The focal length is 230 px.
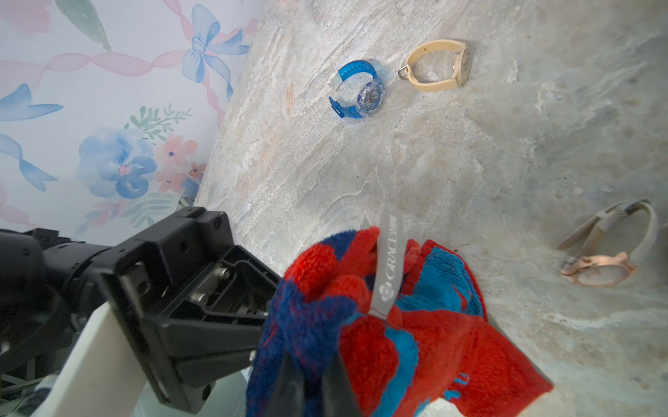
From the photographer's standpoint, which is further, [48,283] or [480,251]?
[480,251]

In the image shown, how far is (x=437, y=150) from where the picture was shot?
0.27m

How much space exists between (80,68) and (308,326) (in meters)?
0.61

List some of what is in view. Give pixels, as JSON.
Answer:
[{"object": "rose-gold watch", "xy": [599, 260]}]

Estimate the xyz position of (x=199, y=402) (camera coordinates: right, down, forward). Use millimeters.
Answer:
(-70, 106, 137)

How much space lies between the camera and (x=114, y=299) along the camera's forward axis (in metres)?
0.11

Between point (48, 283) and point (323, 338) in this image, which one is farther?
point (48, 283)

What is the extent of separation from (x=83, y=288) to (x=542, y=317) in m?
0.34

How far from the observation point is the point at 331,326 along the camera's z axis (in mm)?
71

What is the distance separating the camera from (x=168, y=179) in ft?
1.95

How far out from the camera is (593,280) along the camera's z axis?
178mm

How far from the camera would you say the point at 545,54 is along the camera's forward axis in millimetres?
222

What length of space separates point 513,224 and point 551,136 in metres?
0.08

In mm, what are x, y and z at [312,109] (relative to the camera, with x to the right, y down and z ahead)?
(-11, -154, 391)

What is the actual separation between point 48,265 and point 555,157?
0.39m

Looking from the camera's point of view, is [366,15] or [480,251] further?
[366,15]

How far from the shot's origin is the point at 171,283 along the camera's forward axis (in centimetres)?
12.6

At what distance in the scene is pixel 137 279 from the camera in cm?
11.6
